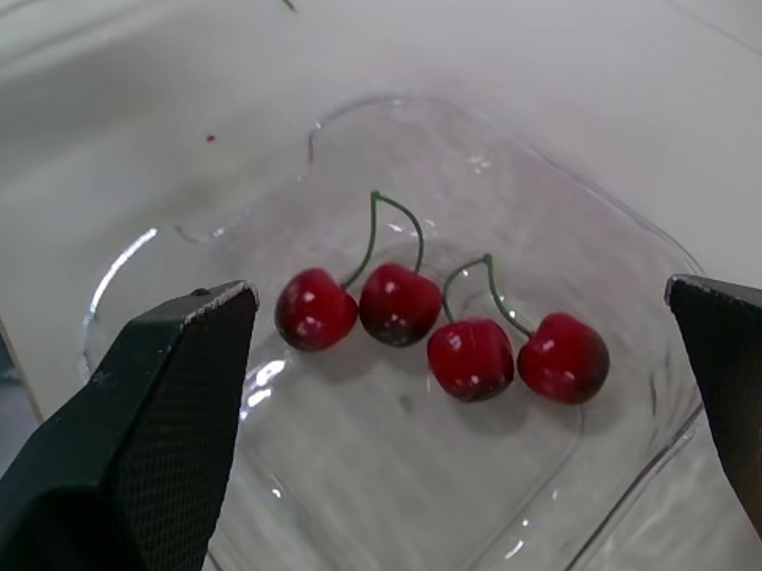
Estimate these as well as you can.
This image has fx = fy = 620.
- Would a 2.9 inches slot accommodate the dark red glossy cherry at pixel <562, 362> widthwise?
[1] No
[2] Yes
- [2] Yes
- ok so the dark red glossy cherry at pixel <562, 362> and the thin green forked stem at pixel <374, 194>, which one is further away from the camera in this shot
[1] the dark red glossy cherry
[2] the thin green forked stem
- [2] the thin green forked stem
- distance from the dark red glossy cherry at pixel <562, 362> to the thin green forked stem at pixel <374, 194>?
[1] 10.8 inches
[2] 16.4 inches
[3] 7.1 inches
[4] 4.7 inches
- [4] 4.7 inches
